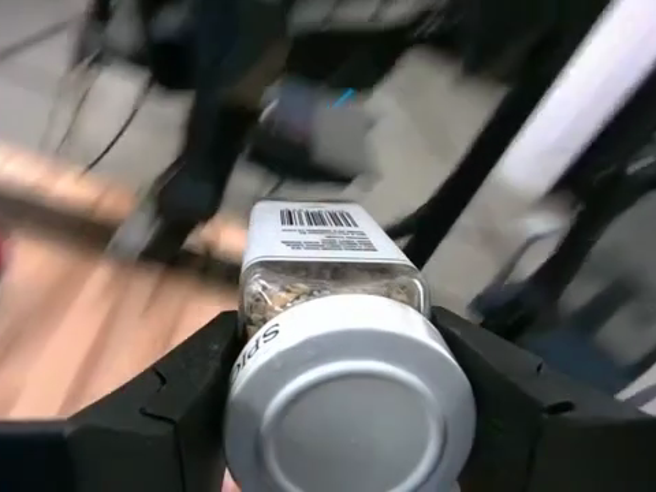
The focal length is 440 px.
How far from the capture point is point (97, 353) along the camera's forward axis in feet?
1.749

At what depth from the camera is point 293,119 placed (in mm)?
1170

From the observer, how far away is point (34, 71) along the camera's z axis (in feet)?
8.810

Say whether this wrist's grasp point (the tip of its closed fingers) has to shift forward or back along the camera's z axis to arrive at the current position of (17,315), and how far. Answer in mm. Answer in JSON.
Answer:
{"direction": "forward", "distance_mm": 414}

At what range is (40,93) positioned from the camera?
2.519 m

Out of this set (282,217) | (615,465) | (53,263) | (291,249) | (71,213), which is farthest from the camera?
(71,213)

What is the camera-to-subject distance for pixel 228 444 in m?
0.074

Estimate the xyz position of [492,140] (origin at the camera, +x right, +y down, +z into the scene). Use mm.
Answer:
(200, -130, 562)

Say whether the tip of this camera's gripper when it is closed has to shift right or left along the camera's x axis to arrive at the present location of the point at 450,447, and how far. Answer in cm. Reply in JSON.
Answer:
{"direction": "right", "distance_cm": 2.1}

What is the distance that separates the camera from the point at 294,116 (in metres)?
1.183

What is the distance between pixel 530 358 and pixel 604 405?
0.016m

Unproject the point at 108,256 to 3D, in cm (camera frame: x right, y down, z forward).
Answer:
(-34.3, 1.6, 66.2)

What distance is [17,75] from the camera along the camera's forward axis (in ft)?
8.381

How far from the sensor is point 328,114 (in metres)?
1.346

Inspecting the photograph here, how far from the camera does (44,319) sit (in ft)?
1.761

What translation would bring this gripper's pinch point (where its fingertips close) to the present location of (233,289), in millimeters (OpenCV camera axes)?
(-156, 50, 601)

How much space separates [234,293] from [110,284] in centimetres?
19.1

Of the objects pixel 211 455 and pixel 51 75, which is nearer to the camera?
pixel 211 455

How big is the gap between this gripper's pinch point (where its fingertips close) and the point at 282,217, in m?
0.038

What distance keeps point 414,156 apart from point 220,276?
305.9cm

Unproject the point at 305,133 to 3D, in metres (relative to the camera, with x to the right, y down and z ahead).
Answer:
(-0.060, -0.287, 1.132)

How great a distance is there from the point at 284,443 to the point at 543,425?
40 mm

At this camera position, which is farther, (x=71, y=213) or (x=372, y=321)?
(x=71, y=213)

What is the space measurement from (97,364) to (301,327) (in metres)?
0.544

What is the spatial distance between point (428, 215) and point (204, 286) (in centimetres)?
36.3

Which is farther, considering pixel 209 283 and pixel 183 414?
pixel 209 283

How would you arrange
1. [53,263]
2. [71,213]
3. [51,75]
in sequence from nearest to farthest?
[53,263], [71,213], [51,75]
